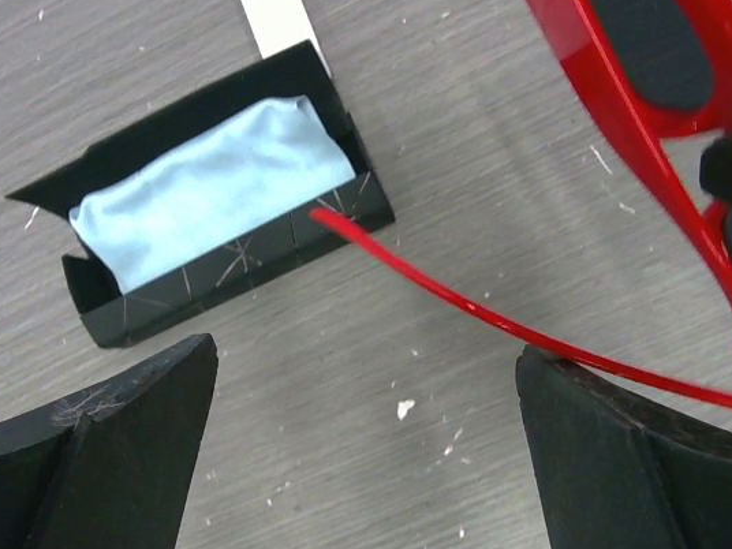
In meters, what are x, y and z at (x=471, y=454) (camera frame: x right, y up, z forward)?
(0.050, -0.085, 0.248)

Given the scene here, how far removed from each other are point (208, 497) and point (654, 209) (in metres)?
0.26

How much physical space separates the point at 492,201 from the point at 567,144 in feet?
0.15

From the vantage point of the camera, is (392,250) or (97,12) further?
(97,12)

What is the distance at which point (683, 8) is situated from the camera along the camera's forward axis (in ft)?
0.36

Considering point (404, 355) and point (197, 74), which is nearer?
point (404, 355)

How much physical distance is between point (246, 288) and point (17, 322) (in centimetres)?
14.3

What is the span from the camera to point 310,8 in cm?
29.7

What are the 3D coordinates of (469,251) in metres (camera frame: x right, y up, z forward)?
(0.051, 0.011, 0.262)

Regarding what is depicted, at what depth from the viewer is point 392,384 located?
10.23 inches

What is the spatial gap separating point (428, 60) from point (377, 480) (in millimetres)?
214

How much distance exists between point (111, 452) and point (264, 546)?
0.655 ft

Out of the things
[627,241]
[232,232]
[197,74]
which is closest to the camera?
[627,241]

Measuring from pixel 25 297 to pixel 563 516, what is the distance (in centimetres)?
30.9

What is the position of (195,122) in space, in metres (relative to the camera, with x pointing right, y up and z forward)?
(-0.078, 0.070, 0.248)

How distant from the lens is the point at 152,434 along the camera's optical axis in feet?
0.35

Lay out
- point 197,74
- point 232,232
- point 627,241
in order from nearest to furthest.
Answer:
point 627,241 → point 232,232 → point 197,74

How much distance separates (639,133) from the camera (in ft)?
0.39

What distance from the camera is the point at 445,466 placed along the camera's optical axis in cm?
25.0

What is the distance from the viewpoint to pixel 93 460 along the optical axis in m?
0.09

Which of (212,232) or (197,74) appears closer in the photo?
(212,232)

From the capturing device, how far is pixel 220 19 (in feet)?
1.01

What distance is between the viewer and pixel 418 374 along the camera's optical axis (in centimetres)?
25.8
